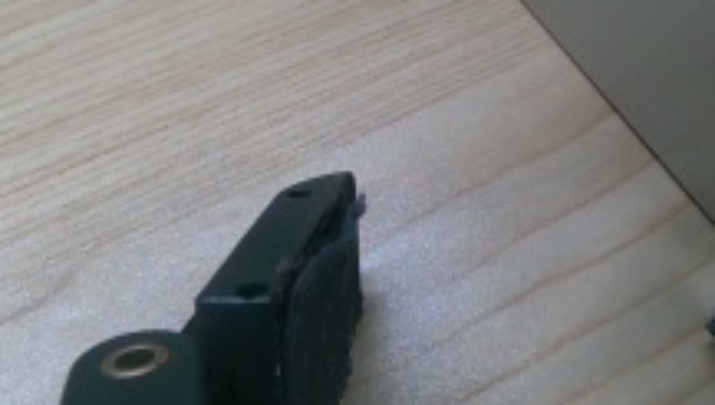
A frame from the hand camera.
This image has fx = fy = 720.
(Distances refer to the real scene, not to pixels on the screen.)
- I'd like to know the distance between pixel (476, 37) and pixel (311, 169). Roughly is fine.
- Roughly 42 mm.
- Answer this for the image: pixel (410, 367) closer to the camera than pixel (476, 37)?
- Yes.
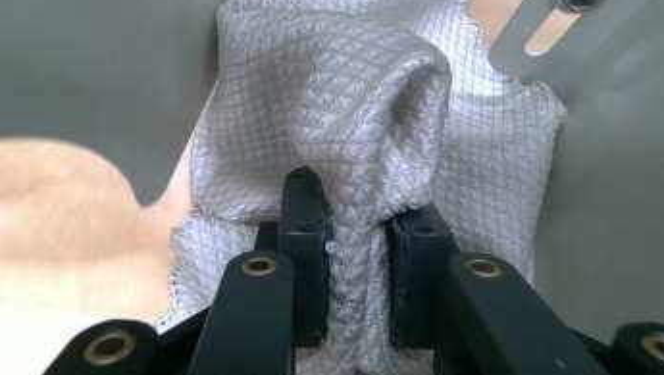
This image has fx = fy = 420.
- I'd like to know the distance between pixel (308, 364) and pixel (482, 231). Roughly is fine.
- Roughly 57 mm.
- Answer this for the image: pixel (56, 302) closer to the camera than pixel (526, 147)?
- Yes.
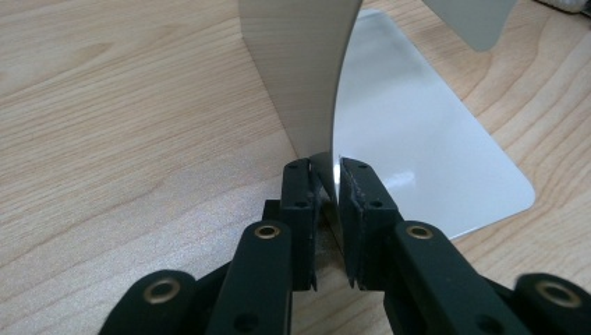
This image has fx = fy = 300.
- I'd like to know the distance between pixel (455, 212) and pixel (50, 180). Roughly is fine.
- Roughly 147 mm.
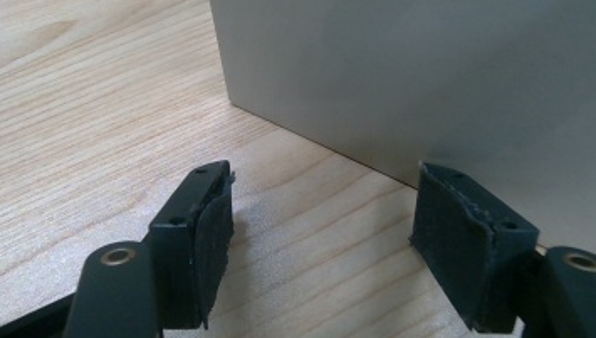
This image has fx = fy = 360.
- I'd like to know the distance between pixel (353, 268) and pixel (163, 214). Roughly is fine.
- Roughly 58 mm.
